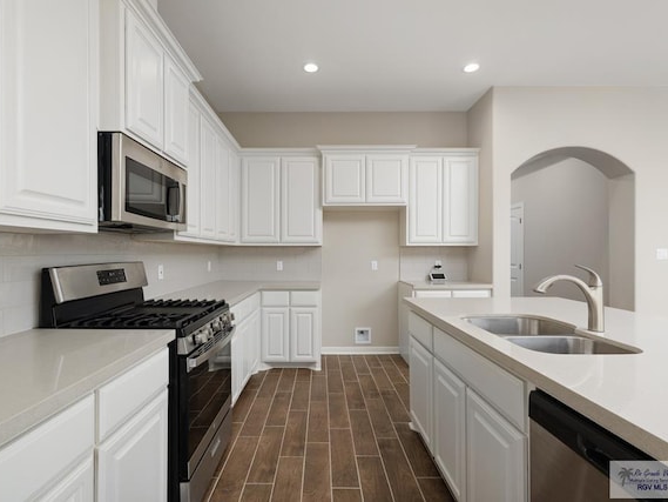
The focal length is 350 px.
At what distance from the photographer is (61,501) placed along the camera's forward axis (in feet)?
2.76

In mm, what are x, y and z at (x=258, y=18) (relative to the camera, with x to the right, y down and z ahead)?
(-579, -1777, 2623)

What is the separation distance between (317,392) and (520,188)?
541 cm

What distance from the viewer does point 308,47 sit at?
301cm

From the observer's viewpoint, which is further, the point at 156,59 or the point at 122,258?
the point at 122,258

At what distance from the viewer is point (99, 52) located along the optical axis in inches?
57.2

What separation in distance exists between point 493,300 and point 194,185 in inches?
91.0

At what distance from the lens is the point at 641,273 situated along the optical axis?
3.85 m

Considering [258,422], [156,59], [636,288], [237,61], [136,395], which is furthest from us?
[636,288]

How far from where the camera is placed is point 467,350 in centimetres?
153

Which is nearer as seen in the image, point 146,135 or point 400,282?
point 146,135

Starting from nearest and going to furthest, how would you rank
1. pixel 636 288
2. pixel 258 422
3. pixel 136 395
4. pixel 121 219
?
pixel 136 395 → pixel 121 219 → pixel 258 422 → pixel 636 288

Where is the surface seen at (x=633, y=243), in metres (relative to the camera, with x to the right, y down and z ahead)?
(3.22, -0.08, 3.85)

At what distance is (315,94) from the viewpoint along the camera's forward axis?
154 inches

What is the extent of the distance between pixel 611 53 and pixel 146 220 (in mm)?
4140

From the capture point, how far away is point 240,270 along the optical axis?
4.32 m

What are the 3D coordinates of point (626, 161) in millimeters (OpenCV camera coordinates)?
(3152, -965, 3859)

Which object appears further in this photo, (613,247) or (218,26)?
(613,247)

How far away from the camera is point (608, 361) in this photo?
1090 mm

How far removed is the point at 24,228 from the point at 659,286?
17.5 feet

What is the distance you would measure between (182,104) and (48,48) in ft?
3.42

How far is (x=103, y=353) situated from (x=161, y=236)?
123 centimetres

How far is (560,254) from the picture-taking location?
5.37 metres
